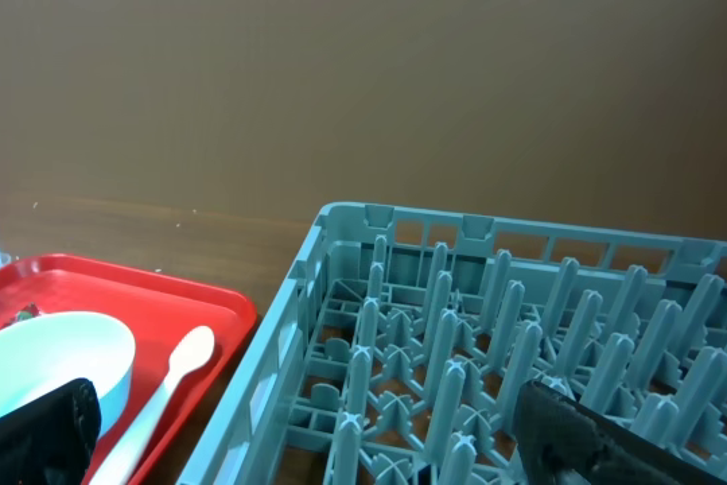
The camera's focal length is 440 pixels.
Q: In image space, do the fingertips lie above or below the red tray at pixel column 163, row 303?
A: In the image, the fingertips are below the red tray at pixel column 163, row 303.
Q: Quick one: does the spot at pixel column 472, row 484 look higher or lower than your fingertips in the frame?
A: The spot at pixel column 472, row 484 is lower in the frame.
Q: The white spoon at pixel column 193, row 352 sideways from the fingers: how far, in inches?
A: Maybe 3.7 inches left.
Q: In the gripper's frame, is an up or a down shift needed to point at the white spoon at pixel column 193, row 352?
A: Move the gripper down.
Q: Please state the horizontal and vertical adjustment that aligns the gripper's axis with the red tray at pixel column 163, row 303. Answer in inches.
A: It's 5.8 inches left and 6.7 inches down in the gripper's frame.
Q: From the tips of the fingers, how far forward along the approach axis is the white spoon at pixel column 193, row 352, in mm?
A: 217 millimeters or so.
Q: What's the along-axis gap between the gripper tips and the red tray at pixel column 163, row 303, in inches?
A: Approx. 11.9 inches.
